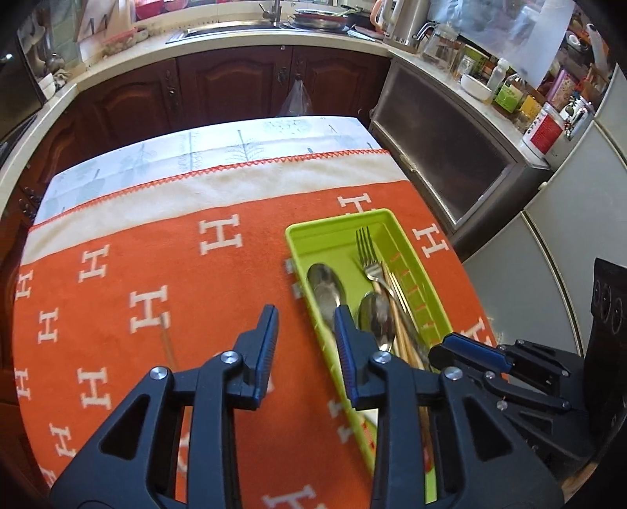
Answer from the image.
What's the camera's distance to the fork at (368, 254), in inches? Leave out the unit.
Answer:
10
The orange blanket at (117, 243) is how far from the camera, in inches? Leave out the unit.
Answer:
9
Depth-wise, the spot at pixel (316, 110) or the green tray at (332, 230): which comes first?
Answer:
green tray at (332, 230)
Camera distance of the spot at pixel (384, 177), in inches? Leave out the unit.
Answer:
14
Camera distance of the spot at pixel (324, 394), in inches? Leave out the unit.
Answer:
7
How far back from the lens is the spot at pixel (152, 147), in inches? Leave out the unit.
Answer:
13
